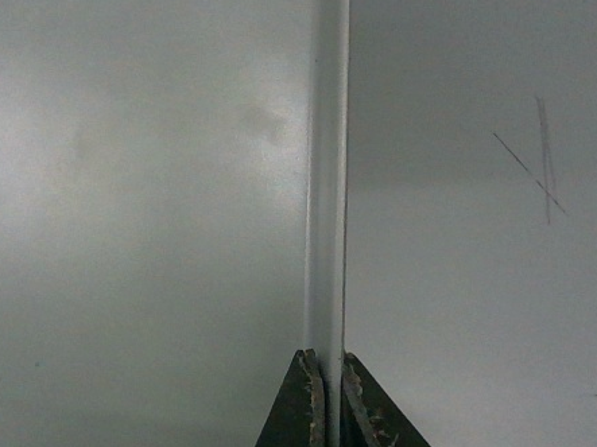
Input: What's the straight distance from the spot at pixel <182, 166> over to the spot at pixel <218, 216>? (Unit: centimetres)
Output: 1.5
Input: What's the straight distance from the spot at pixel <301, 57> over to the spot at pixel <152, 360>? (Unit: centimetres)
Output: 7.4
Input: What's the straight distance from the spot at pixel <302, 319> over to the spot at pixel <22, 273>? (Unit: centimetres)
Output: 6.6
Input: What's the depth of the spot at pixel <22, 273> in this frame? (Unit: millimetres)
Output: 121
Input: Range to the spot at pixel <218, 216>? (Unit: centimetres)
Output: 11.6
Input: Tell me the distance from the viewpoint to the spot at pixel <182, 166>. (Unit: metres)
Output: 0.121
